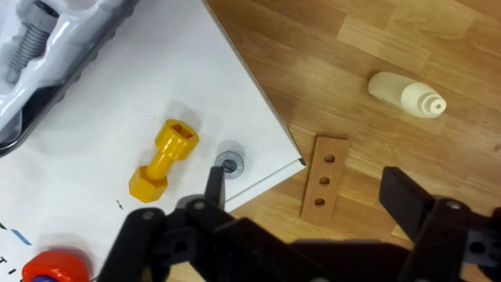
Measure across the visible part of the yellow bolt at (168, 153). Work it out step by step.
True size ~ 7.2 cm
Edges: (140, 200), (186, 124)
Apparent size = sqrt((186 - 140)**2 + (200 - 124)**2) = 89 px
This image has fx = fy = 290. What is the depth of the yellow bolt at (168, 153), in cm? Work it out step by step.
Distance from the camera = focal length * true size / apparent size = 290 * 7.2 / 89 = 23.5 cm
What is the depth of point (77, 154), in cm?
24.6
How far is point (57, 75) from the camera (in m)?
0.180
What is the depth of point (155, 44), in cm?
21.6
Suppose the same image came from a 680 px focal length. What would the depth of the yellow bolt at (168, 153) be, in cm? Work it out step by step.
Distance from the camera = focal length * true size / apparent size = 680 * 7.2 / 89 = 55.0 cm
